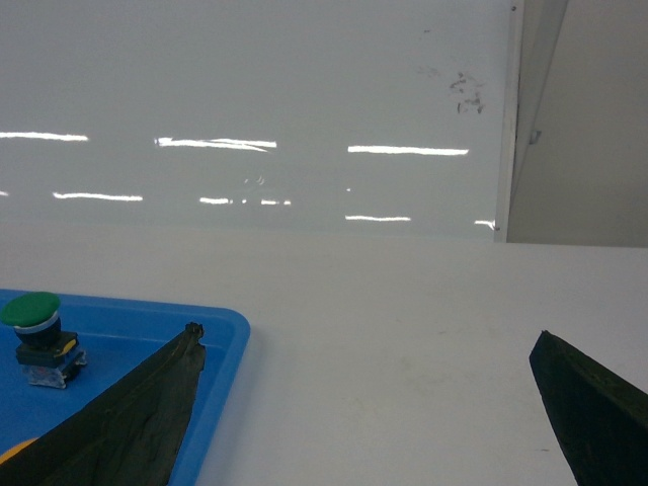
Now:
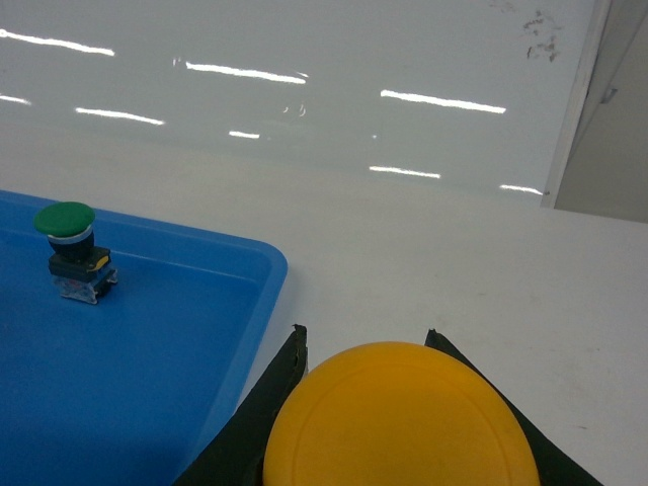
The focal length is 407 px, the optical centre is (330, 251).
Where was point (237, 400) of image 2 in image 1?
[201, 466]
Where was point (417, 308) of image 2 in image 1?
[380, 354]
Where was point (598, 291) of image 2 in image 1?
[552, 316]
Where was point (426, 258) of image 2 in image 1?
[387, 305]
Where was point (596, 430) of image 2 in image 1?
[558, 453]
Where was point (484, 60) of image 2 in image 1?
[420, 117]
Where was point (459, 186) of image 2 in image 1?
[416, 232]
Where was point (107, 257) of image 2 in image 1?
[75, 340]
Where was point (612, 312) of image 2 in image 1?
[566, 335]
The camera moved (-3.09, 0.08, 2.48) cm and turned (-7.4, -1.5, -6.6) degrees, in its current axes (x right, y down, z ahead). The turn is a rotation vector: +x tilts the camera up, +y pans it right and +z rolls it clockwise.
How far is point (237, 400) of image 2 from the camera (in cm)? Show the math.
Match in image 1: (201, 466)
Lens distortion: small
With the camera's turn undone = (201, 466) rotated by (7.4, 1.5, 6.6) degrees = (200, 387)
Shift in x = 200 - 237 = -37 px
Pixels from centre = 200 - 330 = -130 px
Depth = (focal length * move right - pixels from centre * move ahead) / shift = (407 * (-3.09) - (-130) * 2.48) / (-37) = (-1257.63 - (-322.4)) / (-37) = -935.23 / (-37) = 25.3 cm
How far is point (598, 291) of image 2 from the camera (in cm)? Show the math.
Match in image 1: (552, 316)
Lens distortion: small
With the camera's turn undone = (552, 316) rotated by (7.4, 1.5, 6.6) degrees = (556, 289)
Shift in x = 556 - 598 = -42 px
Pixels from centre = 556 - 330 = 226 px
Depth = (focal length * move right - pixels from centre * move ahead) / shift = (407 * (-3.09) - 226 * 2.48) / (-42) = (-1257.63 - 560.48) / (-42) = -1818.11 / (-42) = 43.3 cm
